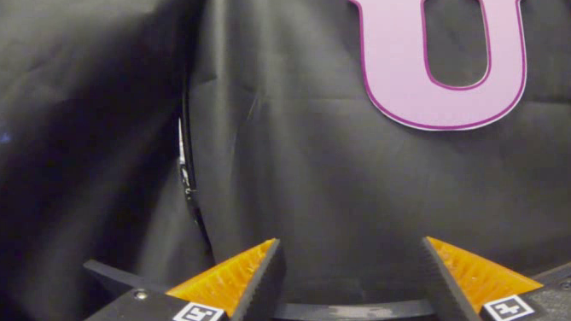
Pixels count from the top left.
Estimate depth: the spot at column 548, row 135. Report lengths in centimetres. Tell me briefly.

28.6 cm, roughly.

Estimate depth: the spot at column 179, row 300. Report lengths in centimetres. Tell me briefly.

8.6 cm, roughly.

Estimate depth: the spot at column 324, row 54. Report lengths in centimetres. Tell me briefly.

38.7 cm, roughly.

